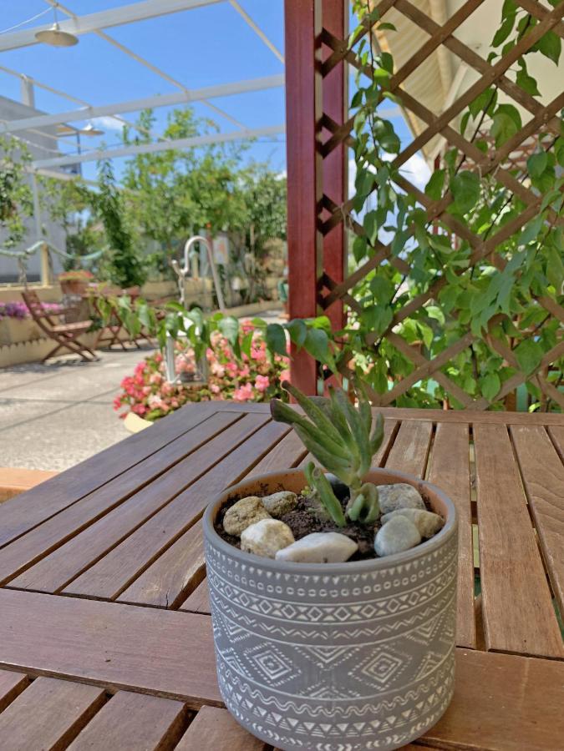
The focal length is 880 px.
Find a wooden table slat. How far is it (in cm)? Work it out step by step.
Position in the image: (115, 516)
Endpoints: (12, 581), (266, 418)
Size in pixels = √((266 - 12)² + (581 - 418)²) = 302 px
Physical size ≈ 22.8 cm
Depth = focal length · physical size / size in pixels = 880 · 22.8 / 302 = 66.4 cm
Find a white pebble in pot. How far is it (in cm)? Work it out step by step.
Position in the image: (319, 549)
Endpoints: (276, 554), (357, 545)
Size in pixels = √((357 - 276)² + (554 - 545)²) = 81 px
Physical size ≈ 3.9 cm
Depth = focal length · physical size / size in pixels = 880 · 3.9 / 81 = 42.4 cm
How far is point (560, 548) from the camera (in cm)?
59.4
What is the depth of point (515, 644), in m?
0.49
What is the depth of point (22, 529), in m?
0.66
